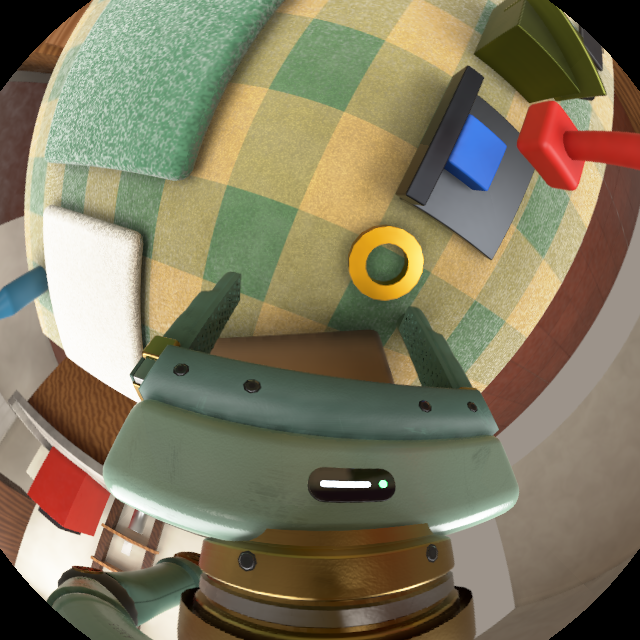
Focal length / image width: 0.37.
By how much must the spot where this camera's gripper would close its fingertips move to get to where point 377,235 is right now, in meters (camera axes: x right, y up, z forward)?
(0.052, 0.070, 0.062)

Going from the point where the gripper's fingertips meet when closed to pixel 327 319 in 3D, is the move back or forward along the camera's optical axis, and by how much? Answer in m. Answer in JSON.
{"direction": "forward", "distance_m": 0.127}

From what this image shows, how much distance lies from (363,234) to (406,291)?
78mm

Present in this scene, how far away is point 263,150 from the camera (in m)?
0.185

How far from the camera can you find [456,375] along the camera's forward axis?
9.8 cm

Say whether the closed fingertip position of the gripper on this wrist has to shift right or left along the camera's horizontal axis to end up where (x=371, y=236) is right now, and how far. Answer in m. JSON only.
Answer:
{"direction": "right", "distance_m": 0.046}

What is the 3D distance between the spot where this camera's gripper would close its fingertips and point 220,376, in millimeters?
102

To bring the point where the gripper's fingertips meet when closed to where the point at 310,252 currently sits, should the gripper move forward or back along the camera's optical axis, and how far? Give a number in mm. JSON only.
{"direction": "forward", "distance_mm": 87}

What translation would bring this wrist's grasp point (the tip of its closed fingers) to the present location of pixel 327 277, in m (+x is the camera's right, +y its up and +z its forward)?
(0.005, 0.034, 0.100)

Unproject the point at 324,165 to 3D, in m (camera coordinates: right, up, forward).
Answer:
(0.004, 0.148, 0.194)

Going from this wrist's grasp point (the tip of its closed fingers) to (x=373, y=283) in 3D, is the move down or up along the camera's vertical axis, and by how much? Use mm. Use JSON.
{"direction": "up", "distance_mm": 26}

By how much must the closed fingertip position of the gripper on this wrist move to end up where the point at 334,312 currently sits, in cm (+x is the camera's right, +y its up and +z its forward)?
(1.3, -0.3, 12.2)

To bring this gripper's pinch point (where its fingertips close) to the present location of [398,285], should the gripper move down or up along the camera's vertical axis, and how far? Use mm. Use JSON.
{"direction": "up", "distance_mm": 25}

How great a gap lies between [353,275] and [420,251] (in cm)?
7.5

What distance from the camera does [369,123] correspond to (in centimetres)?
16.9

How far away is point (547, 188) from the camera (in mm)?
172

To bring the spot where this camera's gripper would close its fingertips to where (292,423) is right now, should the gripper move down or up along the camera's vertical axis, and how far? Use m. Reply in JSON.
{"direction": "down", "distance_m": 0.036}

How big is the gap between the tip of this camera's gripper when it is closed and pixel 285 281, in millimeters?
116

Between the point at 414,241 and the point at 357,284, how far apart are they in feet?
0.244

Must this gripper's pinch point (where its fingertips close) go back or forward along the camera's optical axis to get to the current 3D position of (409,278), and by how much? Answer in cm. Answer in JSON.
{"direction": "forward", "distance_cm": 8.3}
